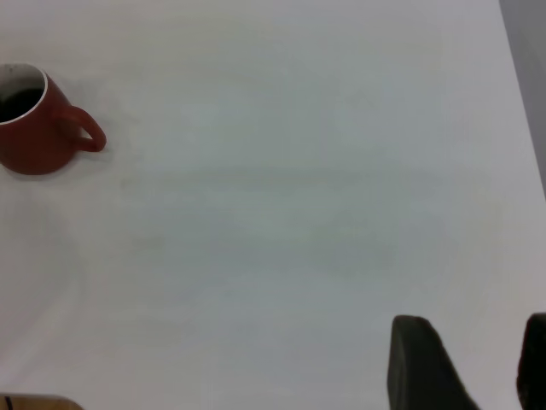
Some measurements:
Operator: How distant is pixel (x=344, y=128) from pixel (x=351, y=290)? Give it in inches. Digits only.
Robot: 7.5
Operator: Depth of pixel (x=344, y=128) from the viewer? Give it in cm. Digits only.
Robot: 58.6
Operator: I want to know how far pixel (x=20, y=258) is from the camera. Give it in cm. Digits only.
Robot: 52.0
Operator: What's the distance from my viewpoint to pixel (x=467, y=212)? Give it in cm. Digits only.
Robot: 53.3
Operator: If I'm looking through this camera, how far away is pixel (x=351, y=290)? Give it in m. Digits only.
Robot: 0.497
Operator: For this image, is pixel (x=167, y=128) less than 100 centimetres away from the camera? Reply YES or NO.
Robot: YES
